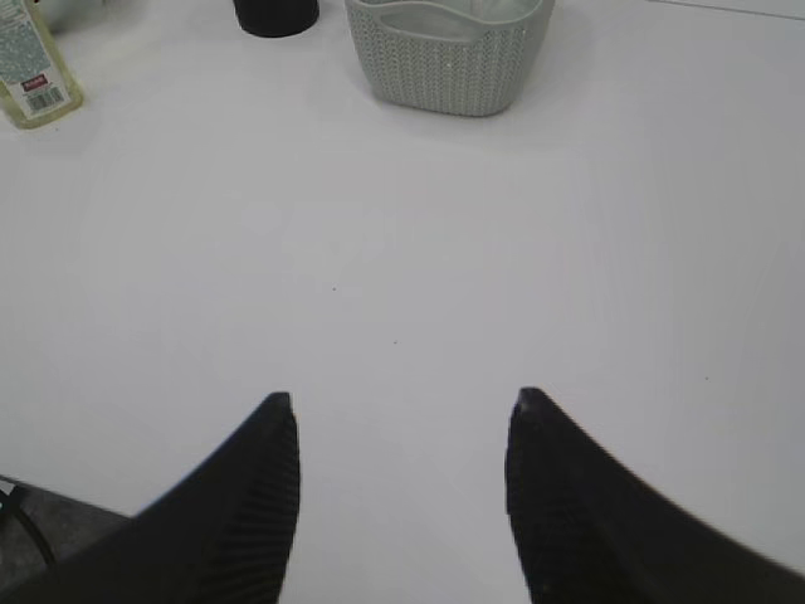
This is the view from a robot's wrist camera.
Q1. Determine whether the basket at pixel <448, 55> is positioned to the right of the gripper in the frame.
A1. Yes.

Q2. by how far is the basket at pixel <448, 55> above or below the gripper axis in the wrist cam image
A2. 1.3 inches up.

Q3. Moving forward 20 inches along where it's aimed, does the hand stay short of the basket at pixel <448, 55>?
A3. No.

